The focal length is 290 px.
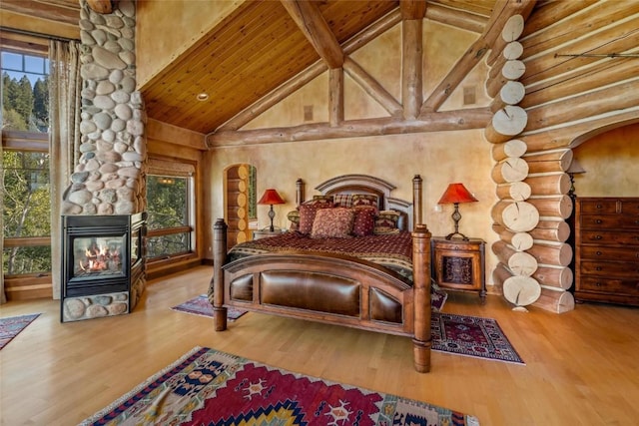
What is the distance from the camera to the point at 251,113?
5578mm

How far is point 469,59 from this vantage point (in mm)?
4344

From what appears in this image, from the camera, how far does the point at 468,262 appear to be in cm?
388

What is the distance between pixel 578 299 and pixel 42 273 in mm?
7064

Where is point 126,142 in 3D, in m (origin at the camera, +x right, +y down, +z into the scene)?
(-2.50, -0.92, 3.77)

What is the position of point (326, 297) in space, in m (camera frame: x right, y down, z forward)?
(0.07, 0.74, 2.53)

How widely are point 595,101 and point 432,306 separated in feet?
8.91

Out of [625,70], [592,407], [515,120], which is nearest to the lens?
[592,407]

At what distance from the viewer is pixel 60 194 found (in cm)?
388

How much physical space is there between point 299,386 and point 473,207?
369 centimetres

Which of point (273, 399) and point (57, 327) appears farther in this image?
point (57, 327)

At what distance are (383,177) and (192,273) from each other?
12.5 ft

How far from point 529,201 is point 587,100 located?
3.92 ft

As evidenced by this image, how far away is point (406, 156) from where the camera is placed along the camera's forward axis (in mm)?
4730

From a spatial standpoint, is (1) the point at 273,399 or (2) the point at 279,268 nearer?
(1) the point at 273,399

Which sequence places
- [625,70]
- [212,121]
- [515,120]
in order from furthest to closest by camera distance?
1. [212,121]
2. [515,120]
3. [625,70]

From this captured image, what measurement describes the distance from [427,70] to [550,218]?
9.14ft

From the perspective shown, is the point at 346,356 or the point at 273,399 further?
the point at 346,356

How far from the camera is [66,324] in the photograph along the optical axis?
314cm

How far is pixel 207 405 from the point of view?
6.26 ft

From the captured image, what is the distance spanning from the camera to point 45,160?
3.98 m

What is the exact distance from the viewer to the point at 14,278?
387 cm

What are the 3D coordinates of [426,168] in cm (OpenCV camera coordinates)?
(171, -71, 464)
